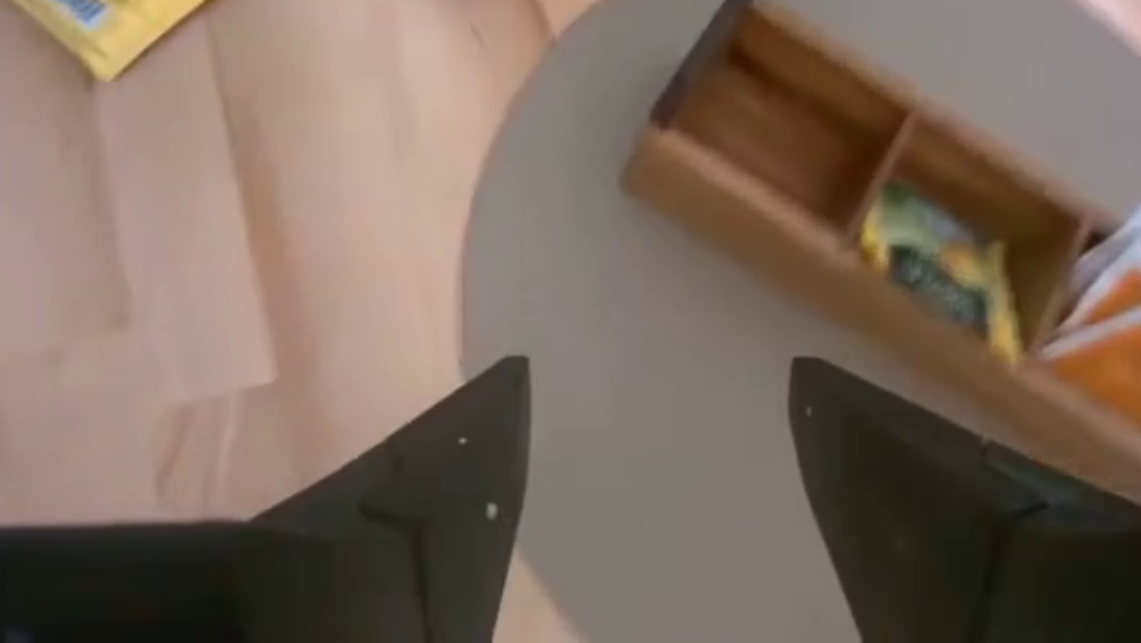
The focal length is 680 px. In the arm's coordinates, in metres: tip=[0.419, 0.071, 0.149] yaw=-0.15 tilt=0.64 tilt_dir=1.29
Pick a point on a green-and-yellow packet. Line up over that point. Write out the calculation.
Green-and-yellow packet: at (943, 262)
Spot straight below the gripper: (593, 428)
Offset right in the image ~ 0.125 m
Offset up in the image ~ 0.057 m
Image right, in the arm's axes = (cos(yaw), sin(yaw)) = (cos(-0.15), sin(-0.15)) = (0.989, -0.149)
Image up, in the arm's axes = (-sin(yaw), cos(yaw)) = (0.149, 0.989)
Move = offset right * image right + offset up * image up = 0.125 * (0.989, -0.149) + 0.057 * (0.149, 0.989) = (0.132, 0.038) m
Goal = tip + move = (0.419, 0.071) + (0.132, 0.038) = (0.551, 0.109) m
Distance to move = sqrt(0.132**2 + 0.038**2) = 0.137 m
Already lined up (within 0.02 m)? 0.137 >= 0.02, so no
